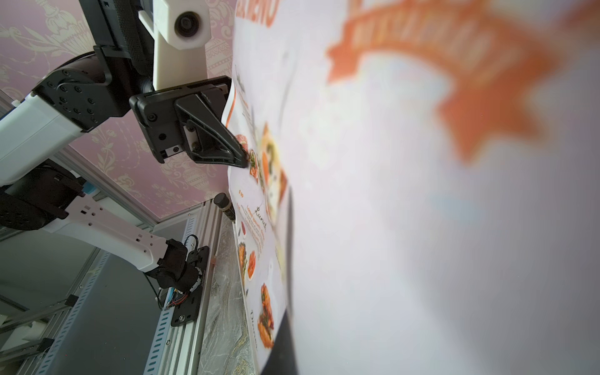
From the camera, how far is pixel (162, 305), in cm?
58.5 cm
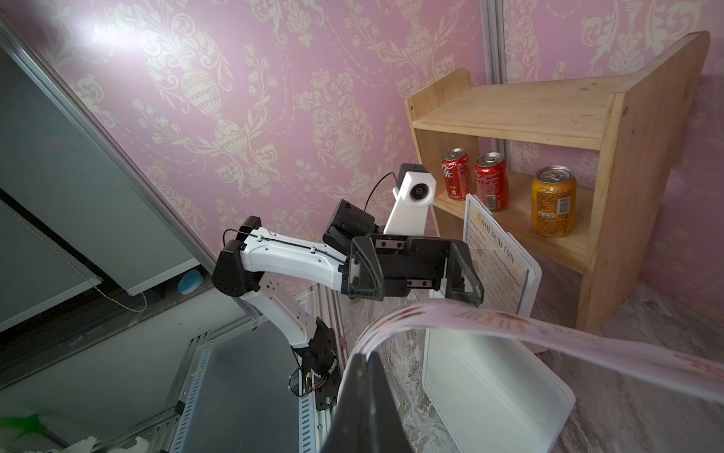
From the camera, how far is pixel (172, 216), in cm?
72.9 cm
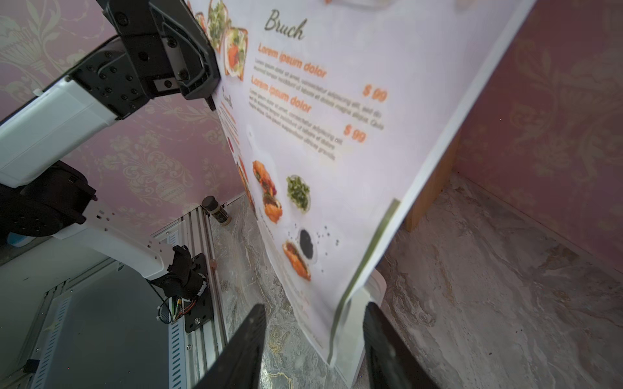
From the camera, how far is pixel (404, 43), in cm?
5.3 cm
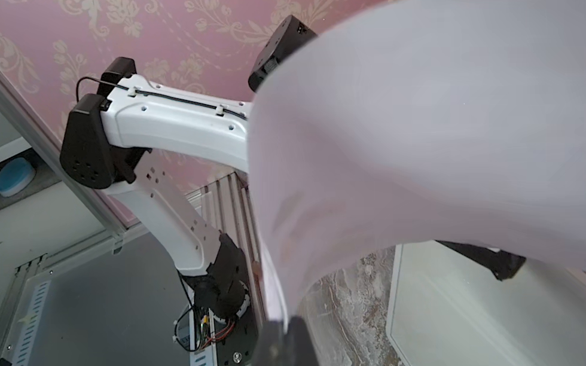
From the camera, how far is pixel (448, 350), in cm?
48.3 cm
